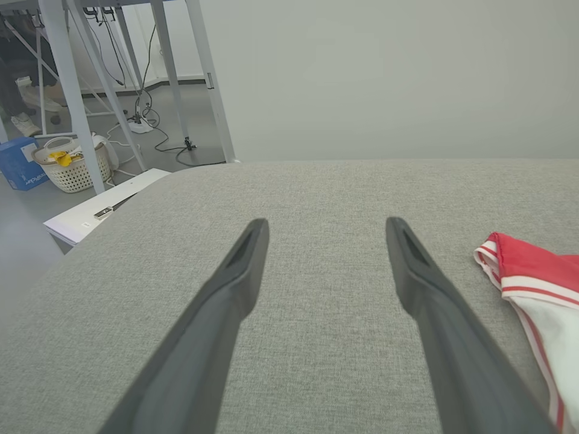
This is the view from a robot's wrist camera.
Query: Does the camera see the point at (318, 163) at a greater distance than the point at (136, 124)? Answer yes or no.
Result: no
Query: Does the camera see the point at (136, 75) at a greater distance than the point at (38, 317)? Answer yes or no.
Result: yes
Query: Does the camera see the point at (267, 102) at a greater distance than the point at (251, 403)? Answer yes or no.
Result: yes
Query: Would you say the point at (289, 240) lies more than 0.12 m from where the camera is? Answer yes or no.
Result: yes
Query: What is the distance between the point at (318, 163) and the point at (251, 403), measured point to point? (in m)
Result: 0.314 m
